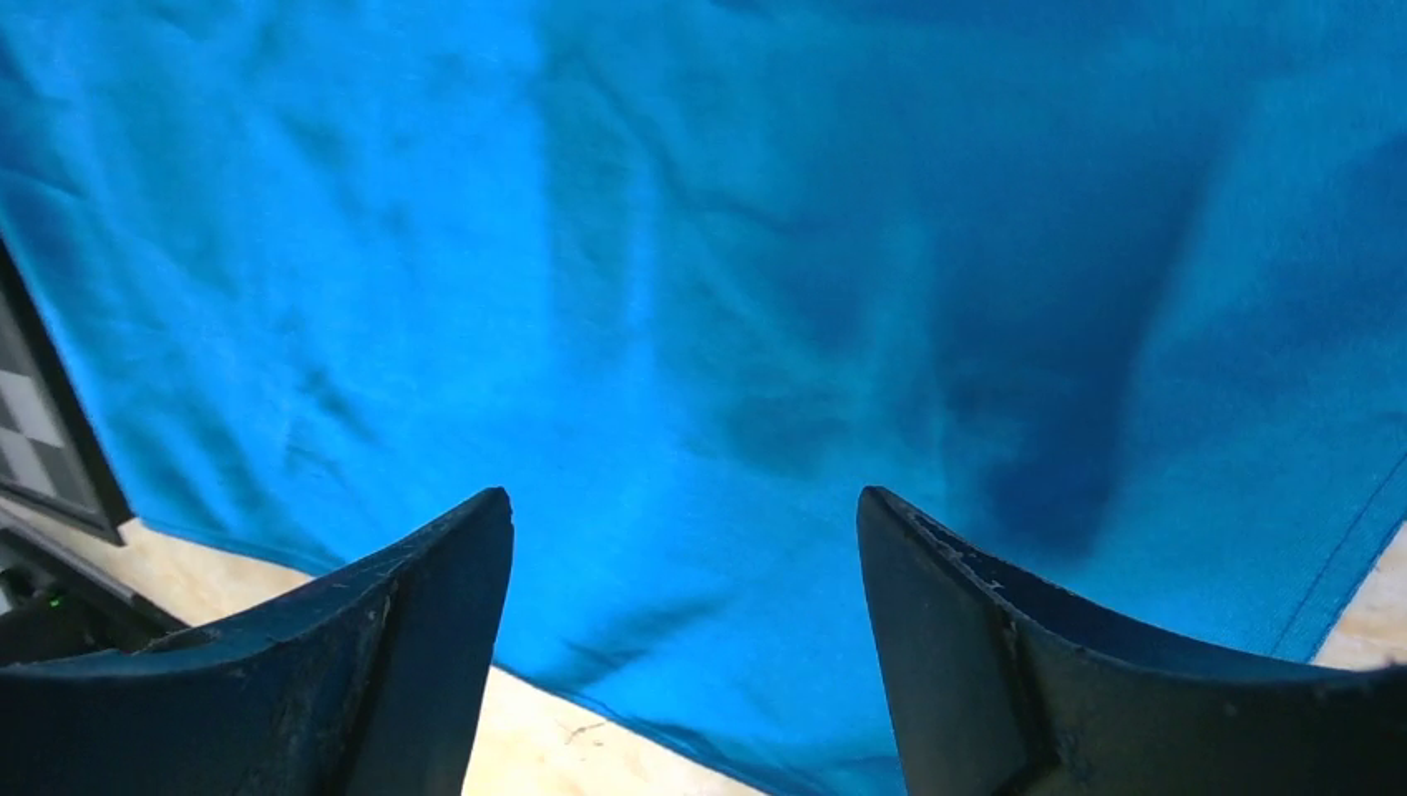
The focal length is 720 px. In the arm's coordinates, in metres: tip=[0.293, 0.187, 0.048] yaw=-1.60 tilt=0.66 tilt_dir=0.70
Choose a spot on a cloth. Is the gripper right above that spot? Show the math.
Cloth: pixel (696, 264)
Spot straight below the gripper: (749, 440)
Offset right in the image ≈ -0.014 m
Offset up in the image ≈ 0.042 m
Image right, in the arm's axes = (cos(yaw), sin(yaw)) = (cos(-1.60), sin(-1.60)) = (-0.029, -1.000)
Image up, in the arm's axes = (-sin(yaw), cos(yaw)) = (1.000, -0.029)
Move = offset right × image right + offset up × image up = -0.014 × (-0.029, -1.000) + 0.042 × (1.000, -0.029) = (0.042, 0.013) m
Target = tip + move = (0.293, 0.187) + (0.042, 0.013) = (0.335, 0.200) m
Distance to move = √(0.042² + 0.013²) = 0.044 m
Lined up (within 0.02 m)? 0.044 ≥ 0.02, so no
